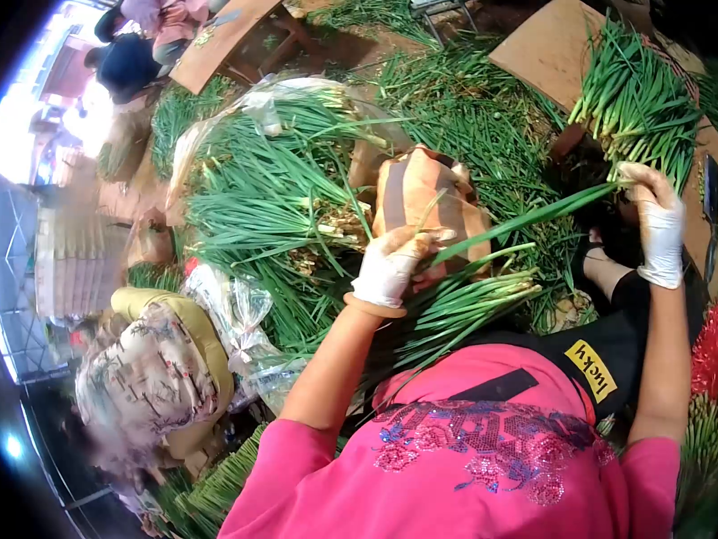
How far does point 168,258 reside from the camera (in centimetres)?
118.3

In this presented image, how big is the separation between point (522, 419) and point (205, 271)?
0.858 metres

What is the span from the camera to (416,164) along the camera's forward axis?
359mm

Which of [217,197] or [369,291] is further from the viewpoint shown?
[217,197]

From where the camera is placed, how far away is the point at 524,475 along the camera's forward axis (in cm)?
14.1

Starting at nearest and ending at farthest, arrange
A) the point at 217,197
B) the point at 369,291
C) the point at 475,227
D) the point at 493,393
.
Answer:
the point at 493,393 < the point at 369,291 < the point at 475,227 < the point at 217,197

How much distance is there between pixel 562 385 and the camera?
25.5 centimetres

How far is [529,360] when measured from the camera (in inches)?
11.07

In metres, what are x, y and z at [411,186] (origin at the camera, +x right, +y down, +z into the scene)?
(0.068, -0.110, 0.349)

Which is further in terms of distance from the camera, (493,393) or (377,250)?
(377,250)

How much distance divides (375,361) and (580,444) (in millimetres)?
308

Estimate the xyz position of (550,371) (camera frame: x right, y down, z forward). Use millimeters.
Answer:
(239, 131, 271)

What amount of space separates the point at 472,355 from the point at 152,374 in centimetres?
74.1

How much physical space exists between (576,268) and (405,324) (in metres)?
0.574

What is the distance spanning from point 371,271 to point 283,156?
0.305m

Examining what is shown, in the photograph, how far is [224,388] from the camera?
2.324ft

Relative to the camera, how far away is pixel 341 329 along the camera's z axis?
1.054 ft

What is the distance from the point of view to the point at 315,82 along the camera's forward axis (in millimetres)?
456

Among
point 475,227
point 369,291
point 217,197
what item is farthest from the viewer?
point 217,197

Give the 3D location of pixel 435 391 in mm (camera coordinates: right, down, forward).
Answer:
(88, 144, 294)

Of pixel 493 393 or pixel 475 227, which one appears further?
pixel 475 227

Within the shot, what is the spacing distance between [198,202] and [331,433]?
1.766 feet

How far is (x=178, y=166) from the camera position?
1.828 feet
